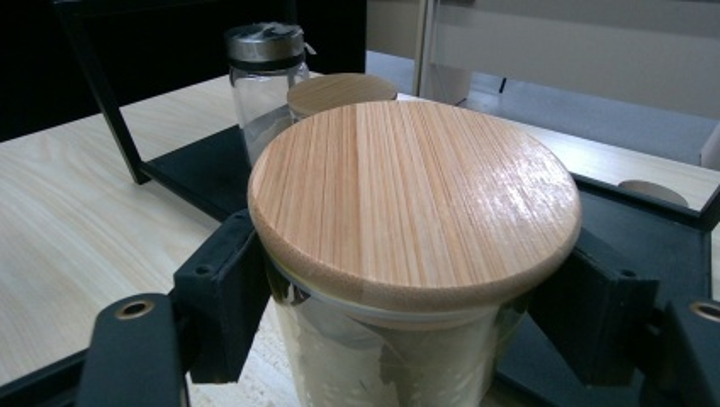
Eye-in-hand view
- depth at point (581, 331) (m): 0.072
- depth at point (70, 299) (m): 0.216
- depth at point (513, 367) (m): 0.179
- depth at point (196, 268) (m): 0.067
